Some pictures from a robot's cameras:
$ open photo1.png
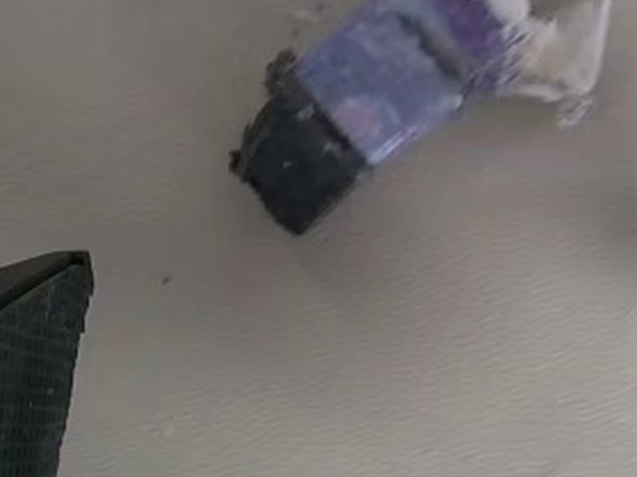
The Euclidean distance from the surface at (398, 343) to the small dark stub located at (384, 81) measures 3.5 cm.
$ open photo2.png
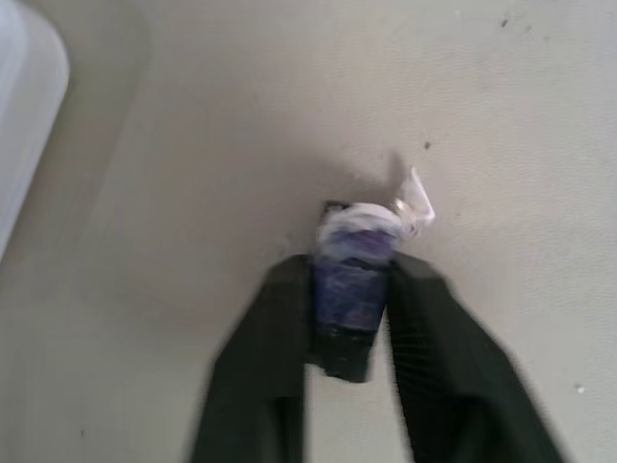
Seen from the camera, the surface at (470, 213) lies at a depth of 9.9 cm.
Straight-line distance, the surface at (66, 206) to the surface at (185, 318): 4.2 cm.
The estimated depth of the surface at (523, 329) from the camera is 10.1 cm.
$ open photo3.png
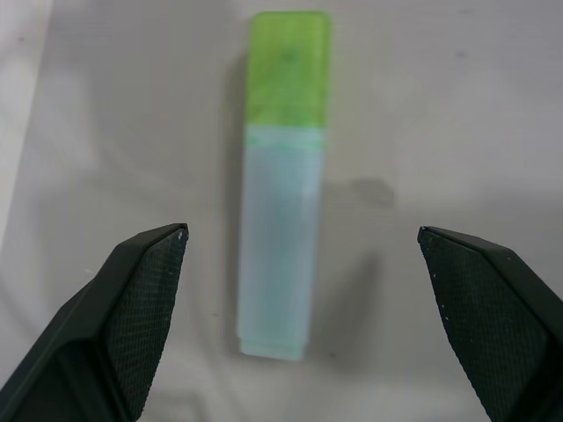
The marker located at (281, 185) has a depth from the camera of 10.7 cm.
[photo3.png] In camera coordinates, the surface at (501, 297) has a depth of 6.7 cm.
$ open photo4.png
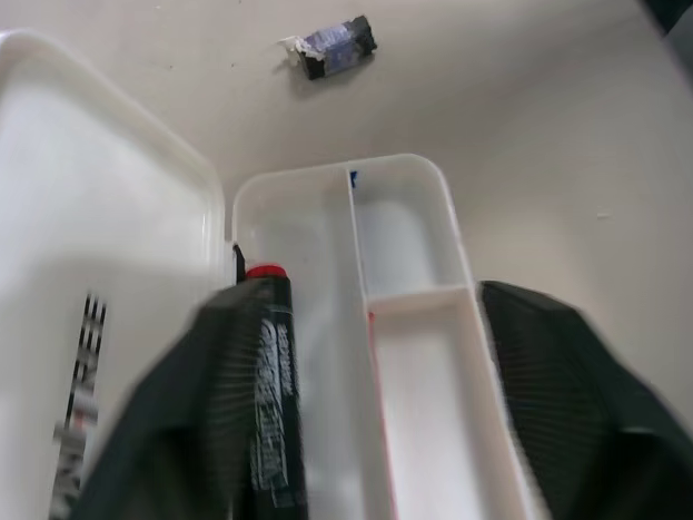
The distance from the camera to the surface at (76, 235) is 11.9 cm.
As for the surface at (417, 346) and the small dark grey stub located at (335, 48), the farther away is the small dark grey stub located at (335, 48).
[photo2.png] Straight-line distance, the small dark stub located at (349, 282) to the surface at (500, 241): 4.0 cm.
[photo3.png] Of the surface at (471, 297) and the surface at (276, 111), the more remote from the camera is the surface at (276, 111).
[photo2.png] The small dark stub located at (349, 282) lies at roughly 8.8 cm from the camera.
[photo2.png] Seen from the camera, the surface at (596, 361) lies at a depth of 10.1 cm.
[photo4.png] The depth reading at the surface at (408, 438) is 14.6 cm.
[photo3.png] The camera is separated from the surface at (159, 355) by 8.2 cm.
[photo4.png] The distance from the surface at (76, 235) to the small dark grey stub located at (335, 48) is 15.8 cm.
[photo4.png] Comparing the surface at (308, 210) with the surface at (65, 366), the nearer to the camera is the surface at (65, 366).
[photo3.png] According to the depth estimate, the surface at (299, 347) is 11.4 cm from the camera.
